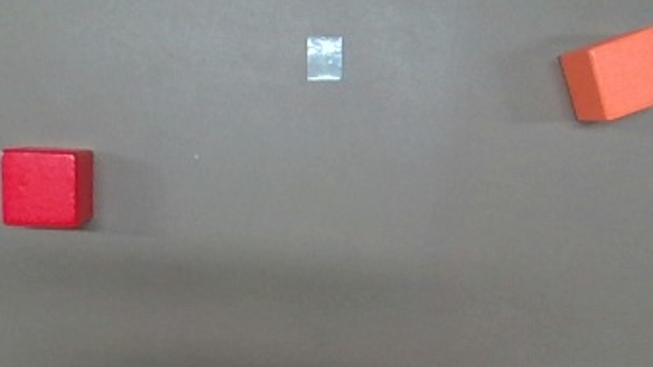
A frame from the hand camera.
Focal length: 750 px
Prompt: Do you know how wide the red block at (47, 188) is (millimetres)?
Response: ~60 millimetres

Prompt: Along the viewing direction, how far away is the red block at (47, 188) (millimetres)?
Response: ~490 millimetres

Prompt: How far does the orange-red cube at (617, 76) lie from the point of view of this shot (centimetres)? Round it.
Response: ~49 centimetres

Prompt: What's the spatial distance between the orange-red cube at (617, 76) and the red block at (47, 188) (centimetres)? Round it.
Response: ~38 centimetres

